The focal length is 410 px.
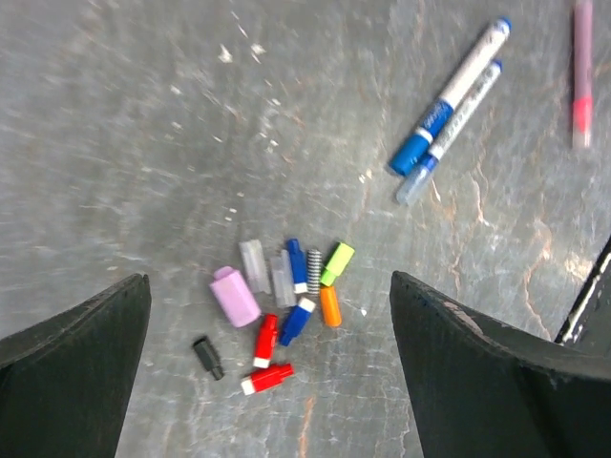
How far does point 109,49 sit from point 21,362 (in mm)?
290

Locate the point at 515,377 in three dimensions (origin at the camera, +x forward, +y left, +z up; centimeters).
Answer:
(7.5, -3.6, -2.6)

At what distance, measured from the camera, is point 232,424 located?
0.324 meters

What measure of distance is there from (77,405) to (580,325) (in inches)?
15.69

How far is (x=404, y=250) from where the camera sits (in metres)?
0.338

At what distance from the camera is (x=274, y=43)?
314 mm

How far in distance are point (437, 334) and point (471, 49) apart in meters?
0.304

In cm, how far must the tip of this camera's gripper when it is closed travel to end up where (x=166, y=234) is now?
18.6

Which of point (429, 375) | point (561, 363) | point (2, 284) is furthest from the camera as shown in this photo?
point (2, 284)

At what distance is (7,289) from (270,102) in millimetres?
245

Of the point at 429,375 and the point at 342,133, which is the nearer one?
the point at 429,375

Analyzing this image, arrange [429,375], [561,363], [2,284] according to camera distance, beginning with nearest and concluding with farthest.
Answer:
1. [561,363]
2. [429,375]
3. [2,284]

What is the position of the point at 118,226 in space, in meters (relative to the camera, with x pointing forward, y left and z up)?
(0.303, 0.142, 0.002)

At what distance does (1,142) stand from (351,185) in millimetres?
266

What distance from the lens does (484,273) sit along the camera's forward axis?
35.0 centimetres

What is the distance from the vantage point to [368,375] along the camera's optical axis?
1.113 feet

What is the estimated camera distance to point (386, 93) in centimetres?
32.9

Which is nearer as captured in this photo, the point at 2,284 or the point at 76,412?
the point at 76,412

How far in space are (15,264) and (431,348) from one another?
31.0 cm

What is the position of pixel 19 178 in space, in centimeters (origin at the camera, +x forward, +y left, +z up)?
(29.0, 21.3, 3.7)

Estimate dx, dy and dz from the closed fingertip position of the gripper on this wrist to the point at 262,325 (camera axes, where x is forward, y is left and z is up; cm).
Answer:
(16.7, 2.0, -5.6)

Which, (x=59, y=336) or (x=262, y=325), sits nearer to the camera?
(x=59, y=336)

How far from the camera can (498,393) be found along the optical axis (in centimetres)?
8.0

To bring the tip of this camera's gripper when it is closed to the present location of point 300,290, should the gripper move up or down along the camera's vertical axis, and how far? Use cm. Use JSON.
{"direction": "down", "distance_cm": 2.8}

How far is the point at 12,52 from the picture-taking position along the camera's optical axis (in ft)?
0.934

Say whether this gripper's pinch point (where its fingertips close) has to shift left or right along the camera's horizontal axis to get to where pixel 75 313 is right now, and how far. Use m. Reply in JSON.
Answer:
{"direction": "left", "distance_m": 0.045}

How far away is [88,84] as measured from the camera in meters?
0.294
